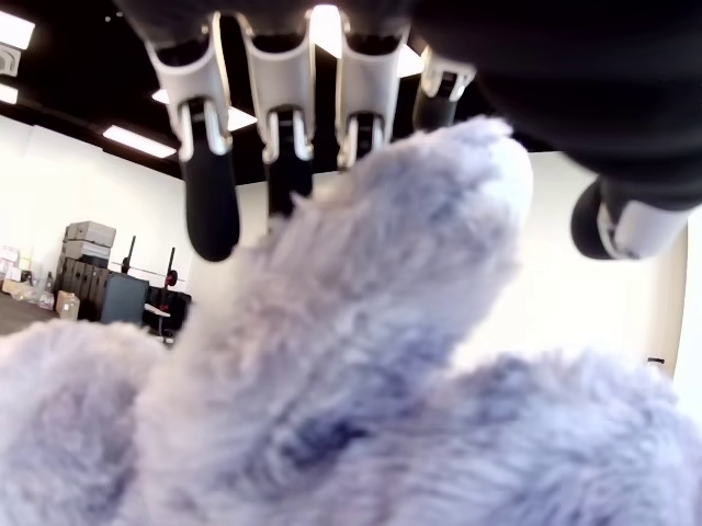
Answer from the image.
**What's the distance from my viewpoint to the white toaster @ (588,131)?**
no white toaster visible

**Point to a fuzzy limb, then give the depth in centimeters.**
(362,362), 6.2 cm

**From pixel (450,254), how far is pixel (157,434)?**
around 5.2 cm

